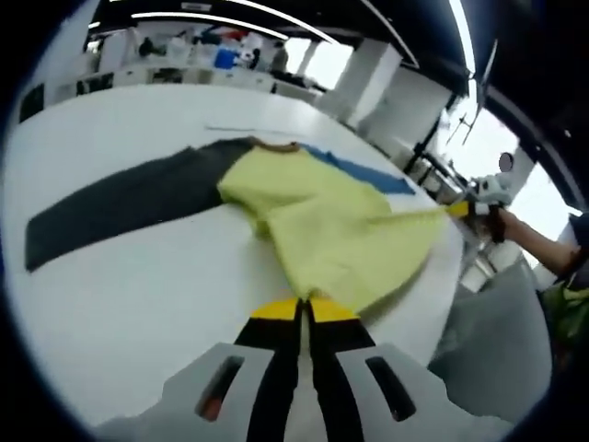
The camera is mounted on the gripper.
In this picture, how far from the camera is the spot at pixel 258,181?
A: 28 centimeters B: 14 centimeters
A: 28 centimeters

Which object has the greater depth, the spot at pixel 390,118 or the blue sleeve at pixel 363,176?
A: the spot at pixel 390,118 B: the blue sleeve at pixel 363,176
A: the spot at pixel 390,118

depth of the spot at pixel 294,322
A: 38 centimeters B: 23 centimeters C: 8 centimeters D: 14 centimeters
C: 8 centimeters

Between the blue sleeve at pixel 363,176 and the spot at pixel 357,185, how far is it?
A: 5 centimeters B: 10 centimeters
B: 10 centimeters

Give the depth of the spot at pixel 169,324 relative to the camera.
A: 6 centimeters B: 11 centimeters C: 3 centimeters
B: 11 centimeters

